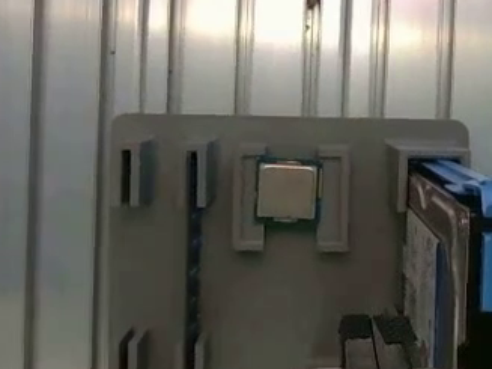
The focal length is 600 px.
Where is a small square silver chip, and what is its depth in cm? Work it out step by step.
Pixel: (286, 190)
Edge pixels: (285, 222), (288, 162)
Size in the image = √((288 - 285)² + (222 - 162)²) = 60 px
True size ≈ 3.4 cm
Depth = focal length · true size / size in the image = 600 · 3.4 / 60 = 34.0 cm
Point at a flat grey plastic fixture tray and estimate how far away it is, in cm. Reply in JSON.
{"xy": [154, 238], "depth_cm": 34.4}
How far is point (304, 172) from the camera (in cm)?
33.3
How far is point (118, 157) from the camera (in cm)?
32.1
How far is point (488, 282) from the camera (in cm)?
19.7
